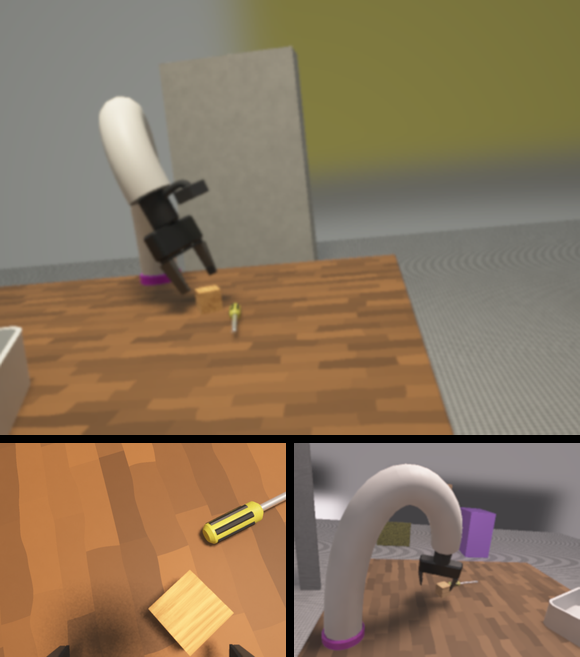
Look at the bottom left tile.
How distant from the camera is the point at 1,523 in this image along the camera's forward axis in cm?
22.3

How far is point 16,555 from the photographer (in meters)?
0.211

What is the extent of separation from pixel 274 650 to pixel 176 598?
8.3 cm

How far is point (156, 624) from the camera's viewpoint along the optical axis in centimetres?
17.9

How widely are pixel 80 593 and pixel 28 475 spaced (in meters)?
0.135

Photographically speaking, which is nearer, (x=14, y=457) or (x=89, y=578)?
(x=89, y=578)

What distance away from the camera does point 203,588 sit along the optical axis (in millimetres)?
147

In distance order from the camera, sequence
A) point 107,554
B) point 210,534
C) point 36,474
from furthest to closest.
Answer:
point 36,474 > point 107,554 > point 210,534

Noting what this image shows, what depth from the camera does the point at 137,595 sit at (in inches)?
7.38

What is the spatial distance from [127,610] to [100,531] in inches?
2.85

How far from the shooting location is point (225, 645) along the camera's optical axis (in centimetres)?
16.9

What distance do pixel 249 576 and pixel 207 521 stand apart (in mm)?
56

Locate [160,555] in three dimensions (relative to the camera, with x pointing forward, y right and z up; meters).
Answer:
(0.195, 0.015, -0.004)

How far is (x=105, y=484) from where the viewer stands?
22.2 cm

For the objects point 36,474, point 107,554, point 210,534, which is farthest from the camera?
point 36,474

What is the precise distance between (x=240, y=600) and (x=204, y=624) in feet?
0.169

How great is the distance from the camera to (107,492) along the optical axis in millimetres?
219

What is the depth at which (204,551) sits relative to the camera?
0.192 meters

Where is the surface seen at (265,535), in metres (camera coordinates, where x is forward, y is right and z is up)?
(0.190, 0.098, 0.012)

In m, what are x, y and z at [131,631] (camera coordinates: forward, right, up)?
(0.180, -0.009, -0.062)

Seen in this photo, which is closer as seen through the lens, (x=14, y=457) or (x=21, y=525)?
(x=21, y=525)

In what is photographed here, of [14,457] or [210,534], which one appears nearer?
[210,534]

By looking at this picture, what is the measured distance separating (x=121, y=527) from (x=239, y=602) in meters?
0.112
